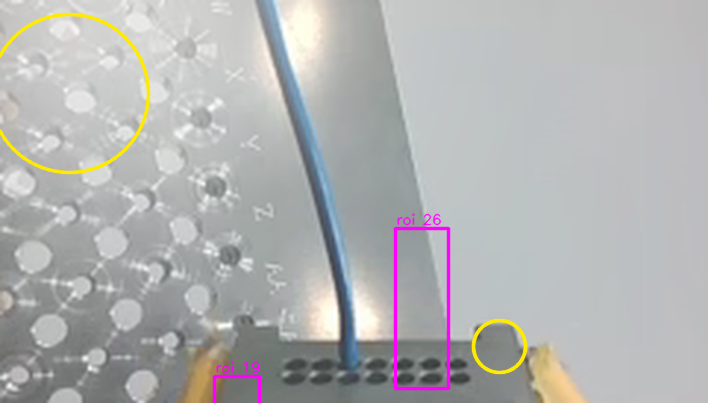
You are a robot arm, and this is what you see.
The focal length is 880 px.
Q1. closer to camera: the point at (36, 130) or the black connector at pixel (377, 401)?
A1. I'd say the black connector at pixel (377, 401).

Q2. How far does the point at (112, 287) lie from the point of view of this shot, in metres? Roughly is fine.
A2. About 0.24 metres from the camera.

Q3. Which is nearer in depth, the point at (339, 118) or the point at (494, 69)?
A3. The point at (339, 118), I think.

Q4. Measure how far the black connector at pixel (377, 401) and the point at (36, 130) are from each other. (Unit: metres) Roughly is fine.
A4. My estimate is 0.16 metres.

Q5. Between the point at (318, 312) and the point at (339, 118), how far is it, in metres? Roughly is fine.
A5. That's roughly 0.06 metres.

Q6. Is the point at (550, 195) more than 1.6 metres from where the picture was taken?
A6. No

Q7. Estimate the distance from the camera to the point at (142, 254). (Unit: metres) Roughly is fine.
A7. 0.24 metres or so.

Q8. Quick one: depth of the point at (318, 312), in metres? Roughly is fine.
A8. Maybe 0.26 metres.

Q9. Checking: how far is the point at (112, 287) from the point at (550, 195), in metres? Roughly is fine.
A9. Roughly 0.71 metres.

